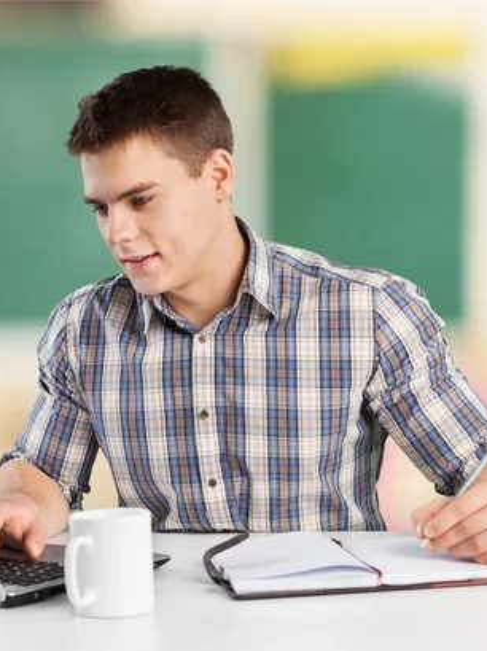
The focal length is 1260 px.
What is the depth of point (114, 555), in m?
1.092
